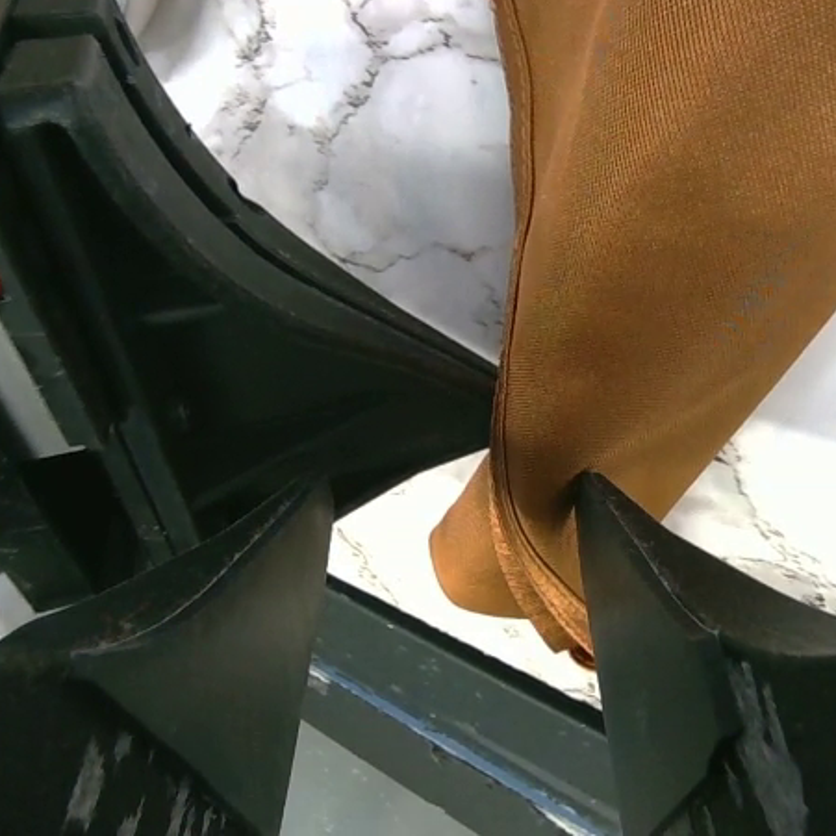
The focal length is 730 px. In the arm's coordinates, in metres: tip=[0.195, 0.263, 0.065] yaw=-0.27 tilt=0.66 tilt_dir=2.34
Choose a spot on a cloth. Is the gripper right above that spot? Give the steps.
Cloth: at (738, 114)
Where the gripper would land: (570, 381)
Offset right in the image: about 0.040 m
Offset up in the image: about 0.073 m
Image right, in the arm's axes = (cos(yaw), sin(yaw)) = (cos(-0.27), sin(-0.27)) = (0.964, -0.267)
Image up, in the arm's axes = (-sin(yaw), cos(yaw)) = (0.267, 0.964)
Move = offset right * image right + offset up * image up = 0.040 * (0.964, -0.267) + 0.073 * (0.267, 0.964) = (0.058, 0.060) m
Goal = tip + move = (0.195, 0.263) + (0.058, 0.060) = (0.253, 0.323) m
Length of the move = sqrt(0.058^2 + 0.060^2) = 0.083 m
Lined up (within 0.02 m)? 0.083 >= 0.02, so no
